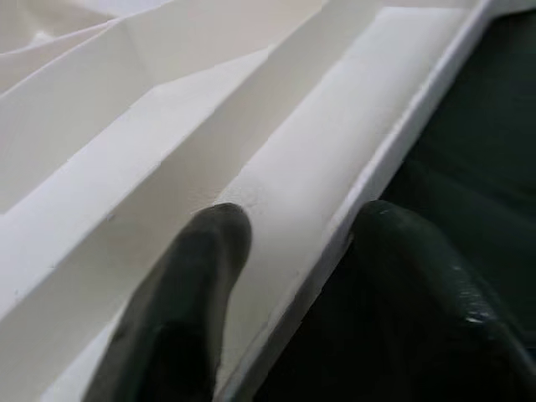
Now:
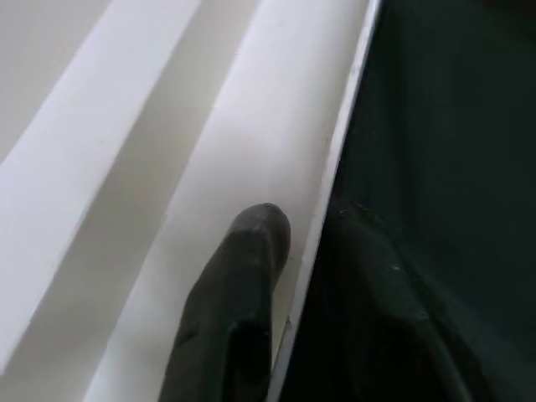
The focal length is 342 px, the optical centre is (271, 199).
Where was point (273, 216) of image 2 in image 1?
on the gripper
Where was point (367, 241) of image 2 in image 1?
on the gripper
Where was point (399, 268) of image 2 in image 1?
on the gripper
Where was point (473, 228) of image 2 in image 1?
out of view
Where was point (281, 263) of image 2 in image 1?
on the gripper
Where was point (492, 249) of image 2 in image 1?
out of view
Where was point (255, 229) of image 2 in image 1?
on the gripper
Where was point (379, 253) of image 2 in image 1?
on the gripper
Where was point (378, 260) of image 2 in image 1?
on the gripper
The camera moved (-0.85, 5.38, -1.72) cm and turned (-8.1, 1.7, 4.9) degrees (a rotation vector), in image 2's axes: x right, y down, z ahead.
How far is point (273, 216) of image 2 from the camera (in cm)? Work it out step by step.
In image 1: it moves with the camera, so can't triangulate
Depth by eye ≈ 8.3 cm
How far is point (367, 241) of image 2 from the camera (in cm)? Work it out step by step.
In image 1: it moves with the camera, so can't triangulate
Depth by eye ≈ 6.7 cm
